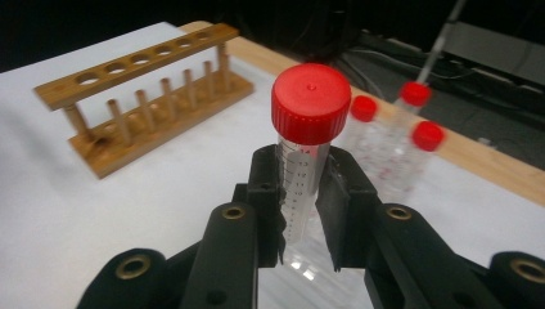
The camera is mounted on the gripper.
- Which half of the photo could be discarded by mistake without losing the wooden peg rack @ column 111, row 144, right or left?
- Right
- At the same range, which of the wooden peg rack @ column 111, row 144 or the red cap @ column 311, row 86 would return more points to a depth camera?
- The wooden peg rack
- If you rescaled a life-size picture of the red cap @ column 311, row 86 to the real size of the wooden peg rack @ column 111, row 144, would it get smaller?
- No
